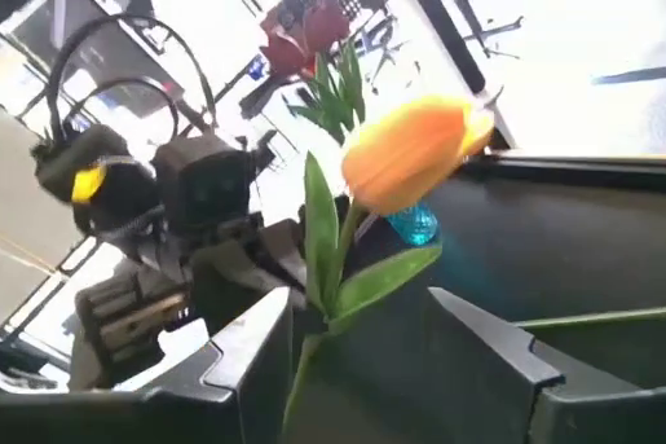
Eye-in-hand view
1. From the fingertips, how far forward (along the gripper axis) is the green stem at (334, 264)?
7.7 cm or so.
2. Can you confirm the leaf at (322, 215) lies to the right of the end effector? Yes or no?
no
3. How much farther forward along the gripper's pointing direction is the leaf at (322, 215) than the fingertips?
8.0 cm.
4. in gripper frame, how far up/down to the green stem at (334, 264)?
The gripper should go 2.4 cm down.
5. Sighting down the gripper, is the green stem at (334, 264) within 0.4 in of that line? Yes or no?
no
